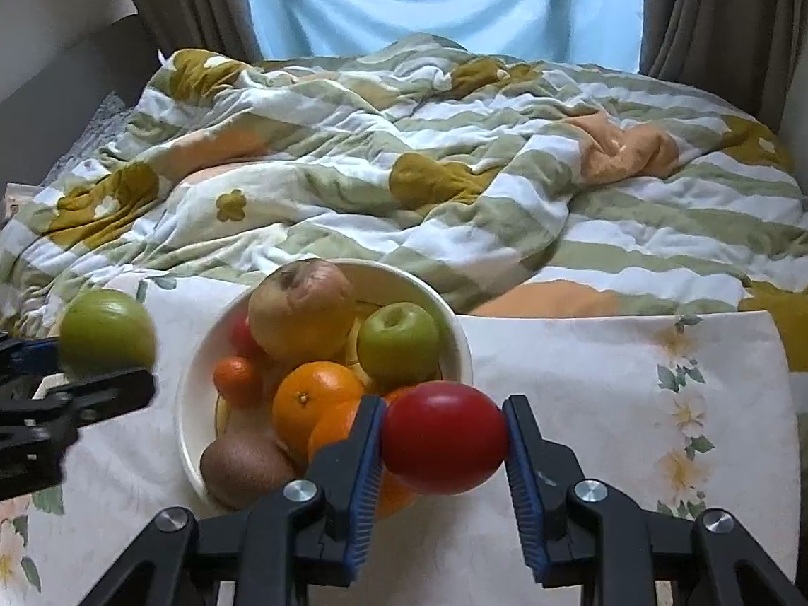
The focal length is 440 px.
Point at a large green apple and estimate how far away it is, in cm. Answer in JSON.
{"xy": [399, 339], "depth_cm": 24.4}
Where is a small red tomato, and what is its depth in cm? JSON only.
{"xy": [442, 430], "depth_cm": 10.0}
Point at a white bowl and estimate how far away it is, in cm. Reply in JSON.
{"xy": [379, 284], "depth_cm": 31.0}
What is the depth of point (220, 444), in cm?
21.1
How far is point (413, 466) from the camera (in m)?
0.100
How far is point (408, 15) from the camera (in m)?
1.193
